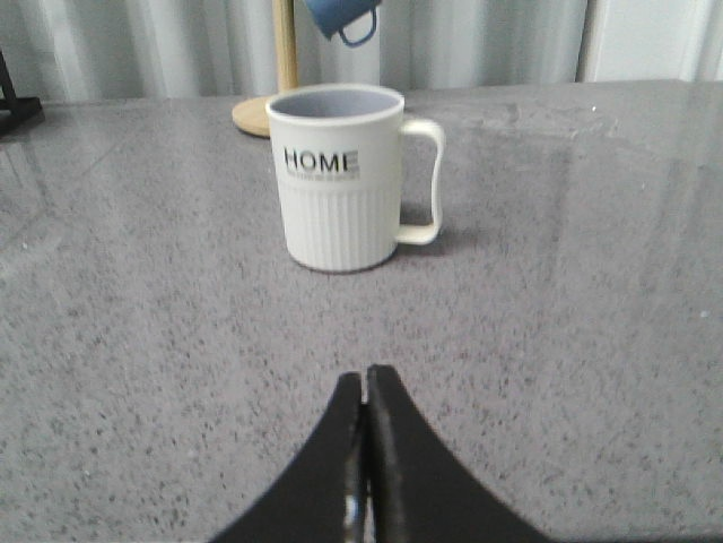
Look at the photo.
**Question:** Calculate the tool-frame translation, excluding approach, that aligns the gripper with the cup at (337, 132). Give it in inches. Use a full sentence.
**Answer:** Aligning the claw with the cup at (337, 132) in the end effector's frame takes 0.6 in left and 1.1 in up.

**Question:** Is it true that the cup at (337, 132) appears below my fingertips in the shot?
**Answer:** No.

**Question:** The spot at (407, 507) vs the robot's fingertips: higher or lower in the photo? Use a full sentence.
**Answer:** The spot at (407, 507) is lower in the photo.

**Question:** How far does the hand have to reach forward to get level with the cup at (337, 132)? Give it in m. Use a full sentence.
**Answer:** Projected onto the approach axis, the distance from the fingertips to the cup at (337, 132) comes to 0.213 m.

